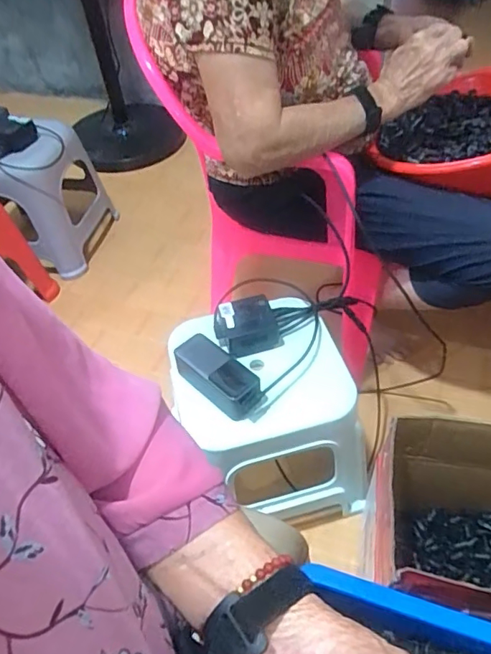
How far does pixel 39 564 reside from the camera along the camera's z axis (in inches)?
8.74

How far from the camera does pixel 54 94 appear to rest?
2.192m

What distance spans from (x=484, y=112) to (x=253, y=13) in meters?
0.462

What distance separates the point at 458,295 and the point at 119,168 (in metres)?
1.376

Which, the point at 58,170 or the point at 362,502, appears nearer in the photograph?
the point at 362,502

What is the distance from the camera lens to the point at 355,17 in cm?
89.2

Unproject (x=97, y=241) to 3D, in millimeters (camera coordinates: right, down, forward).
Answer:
(-434, -253, 1518)

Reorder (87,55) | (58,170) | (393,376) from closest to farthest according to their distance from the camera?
(393,376)
(58,170)
(87,55)

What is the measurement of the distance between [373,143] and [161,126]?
4.019ft

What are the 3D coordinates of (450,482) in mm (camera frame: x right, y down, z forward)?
(301, 228, 757)

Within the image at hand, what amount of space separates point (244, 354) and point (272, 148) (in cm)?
29.4

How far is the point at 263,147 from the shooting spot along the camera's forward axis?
2.186 feet

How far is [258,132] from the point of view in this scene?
0.658 metres

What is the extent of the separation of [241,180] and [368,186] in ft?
0.657

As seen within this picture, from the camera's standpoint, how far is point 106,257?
1.422 meters

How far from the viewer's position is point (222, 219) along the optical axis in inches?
36.70

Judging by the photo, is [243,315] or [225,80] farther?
[243,315]

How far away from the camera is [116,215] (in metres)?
1.540

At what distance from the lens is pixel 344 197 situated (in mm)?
753

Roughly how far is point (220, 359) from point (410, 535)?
1.343ft

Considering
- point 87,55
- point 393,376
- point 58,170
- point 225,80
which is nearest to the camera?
point 225,80

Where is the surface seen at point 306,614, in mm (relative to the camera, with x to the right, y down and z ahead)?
(34, 160, 286)
